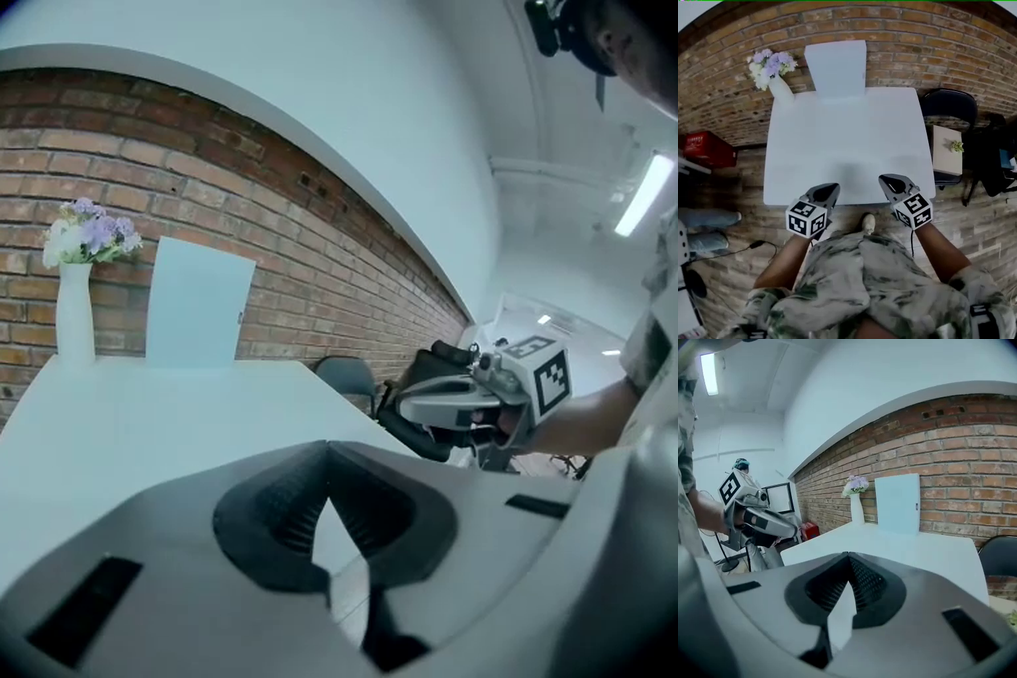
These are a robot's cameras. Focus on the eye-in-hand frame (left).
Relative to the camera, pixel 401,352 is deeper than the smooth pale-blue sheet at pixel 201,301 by 109 centimetres.
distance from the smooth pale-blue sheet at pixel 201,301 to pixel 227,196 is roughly 30 centimetres
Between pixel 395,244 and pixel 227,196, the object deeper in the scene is pixel 395,244.
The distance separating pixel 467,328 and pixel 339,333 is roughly 298 centimetres.
